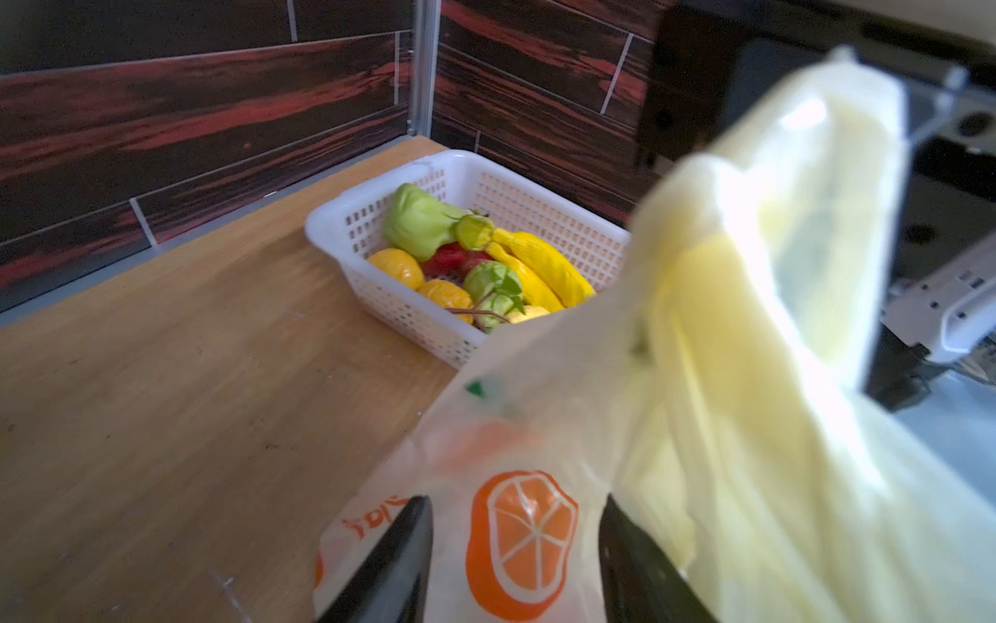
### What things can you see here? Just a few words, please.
Plastic bag, basket of produce, wooden surface, gripper fingers

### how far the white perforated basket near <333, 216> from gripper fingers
Roughly 12.4 inches.

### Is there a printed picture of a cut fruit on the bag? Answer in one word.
Yes

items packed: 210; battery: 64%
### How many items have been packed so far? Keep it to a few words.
210 items

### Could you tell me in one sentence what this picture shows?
A translucent plastic bag with an orange fruit print is in front of the gripper, with a white basket of colourful fruit and vegetables behind it on a wooden surface.

